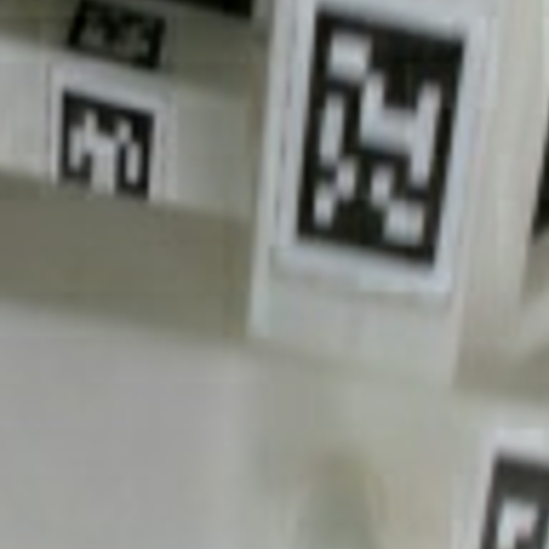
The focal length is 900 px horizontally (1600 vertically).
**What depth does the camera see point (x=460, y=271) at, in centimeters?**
Around 13.2 centimeters.

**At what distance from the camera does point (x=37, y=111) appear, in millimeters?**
Point (x=37, y=111) sits about 194 millimeters away.

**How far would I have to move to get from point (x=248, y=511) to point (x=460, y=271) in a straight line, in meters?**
The distance is about 0.038 meters.

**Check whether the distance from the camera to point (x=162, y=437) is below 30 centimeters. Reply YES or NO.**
YES

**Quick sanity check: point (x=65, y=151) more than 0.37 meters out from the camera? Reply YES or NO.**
NO

